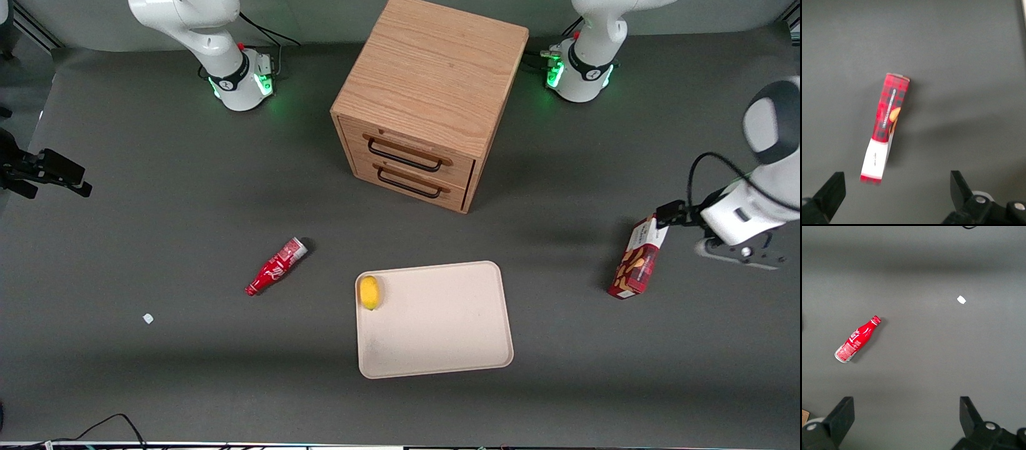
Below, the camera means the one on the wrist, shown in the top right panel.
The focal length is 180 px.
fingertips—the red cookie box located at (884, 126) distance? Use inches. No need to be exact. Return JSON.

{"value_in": 6}

